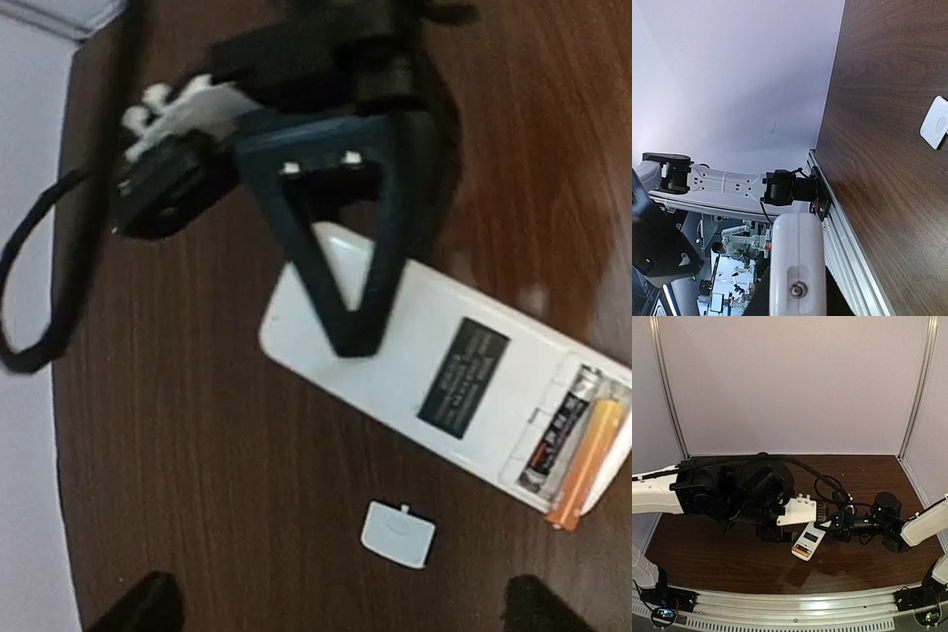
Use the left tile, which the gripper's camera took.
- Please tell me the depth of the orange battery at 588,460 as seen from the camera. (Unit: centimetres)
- 15.1 centimeters
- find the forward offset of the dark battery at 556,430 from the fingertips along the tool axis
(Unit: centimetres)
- 6.8 centimeters
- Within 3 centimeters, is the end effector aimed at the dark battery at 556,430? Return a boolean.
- false
